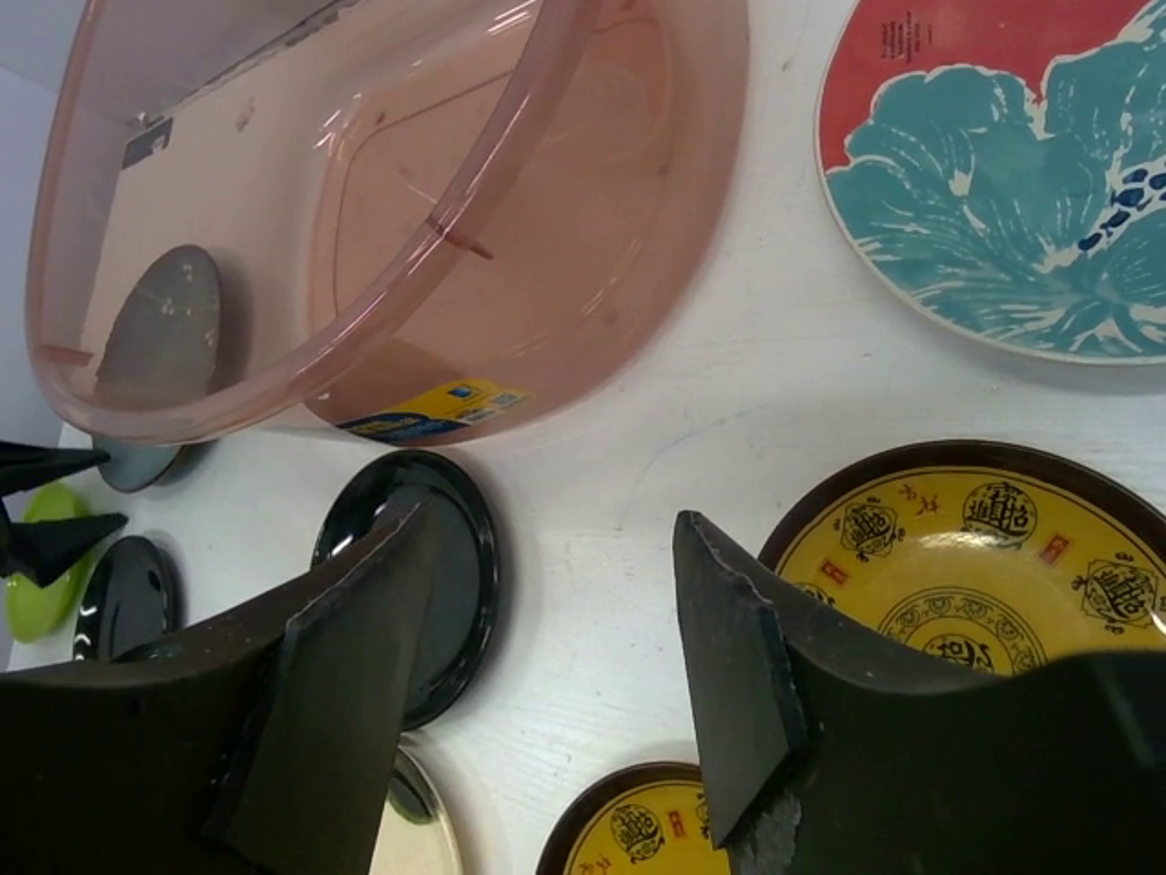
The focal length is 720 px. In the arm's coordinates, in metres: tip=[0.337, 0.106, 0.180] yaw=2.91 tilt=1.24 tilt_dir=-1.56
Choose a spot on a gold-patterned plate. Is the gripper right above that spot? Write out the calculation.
Gold-patterned plate: pixel (997, 556)
Where the gripper would land: (808, 587)
Error right in the image: about 0.067 m
Error up in the image: about 0.007 m
Image right, in the arm's axes = (cos(yaw), sin(yaw)) = (cos(2.91), sin(2.91)) = (-0.973, 0.230)
Image up, in the arm's axes = (-sin(yaw), cos(yaw)) = (-0.230, -0.973)
Move = error right * image right + error up * image up = 0.067 * (-0.973, 0.230) + 0.007 * (-0.230, -0.973) = (-0.067, 0.009) m
Target = tip + move = (0.337, 0.106) + (-0.067, 0.009) = (0.270, 0.115) m
Distance to move = sqrt((-0.067)^2 + 0.009^2) = 0.068 m
Lined up (within 0.02 m)? 0.068 >= 0.02, so no
